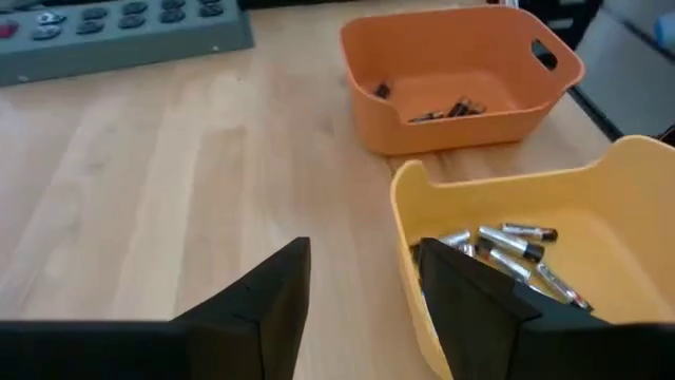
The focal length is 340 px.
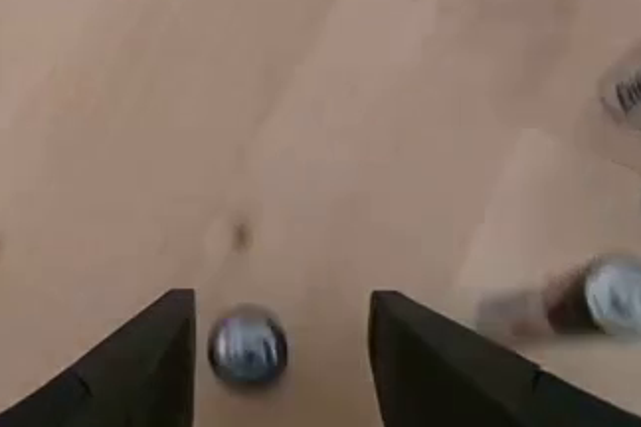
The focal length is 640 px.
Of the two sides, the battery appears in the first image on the right.
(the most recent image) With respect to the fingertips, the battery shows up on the right side of the frame.
